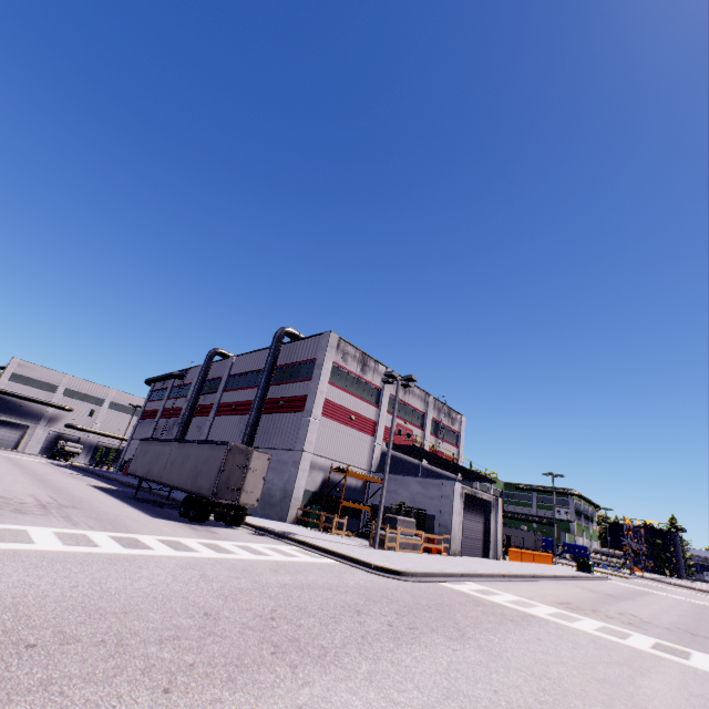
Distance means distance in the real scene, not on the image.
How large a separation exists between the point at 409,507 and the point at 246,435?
14.0 m

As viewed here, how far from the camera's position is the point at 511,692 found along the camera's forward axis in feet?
17.9

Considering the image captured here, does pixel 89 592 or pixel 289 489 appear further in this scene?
pixel 289 489

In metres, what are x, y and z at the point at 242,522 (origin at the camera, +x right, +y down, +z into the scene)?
(-5.98, 8.92, 18.84)

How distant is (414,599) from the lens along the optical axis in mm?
10406

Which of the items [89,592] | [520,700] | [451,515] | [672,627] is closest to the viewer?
[520,700]

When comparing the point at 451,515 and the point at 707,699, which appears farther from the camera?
the point at 451,515

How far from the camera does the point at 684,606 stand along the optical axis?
24.8 meters

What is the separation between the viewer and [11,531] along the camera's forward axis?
9055 mm

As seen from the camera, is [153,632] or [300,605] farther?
[300,605]

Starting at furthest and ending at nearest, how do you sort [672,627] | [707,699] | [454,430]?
1. [454,430]
2. [672,627]
3. [707,699]

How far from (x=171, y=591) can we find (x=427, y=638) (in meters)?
5.21

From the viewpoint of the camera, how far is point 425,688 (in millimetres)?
5059

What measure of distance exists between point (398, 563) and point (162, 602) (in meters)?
11.5

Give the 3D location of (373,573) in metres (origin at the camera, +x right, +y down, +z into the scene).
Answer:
(0.72, 8.16, 13.23)

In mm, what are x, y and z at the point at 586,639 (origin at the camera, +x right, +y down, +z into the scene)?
(6388, 7852, 9758)

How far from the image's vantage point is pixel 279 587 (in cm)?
880

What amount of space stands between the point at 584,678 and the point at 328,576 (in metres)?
6.92

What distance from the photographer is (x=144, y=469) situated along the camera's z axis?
82.5 ft

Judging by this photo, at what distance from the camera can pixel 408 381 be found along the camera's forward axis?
74.0 feet

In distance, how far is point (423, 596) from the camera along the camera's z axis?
11.1 m

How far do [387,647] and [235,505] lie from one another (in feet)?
47.2

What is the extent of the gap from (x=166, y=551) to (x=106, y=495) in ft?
49.9
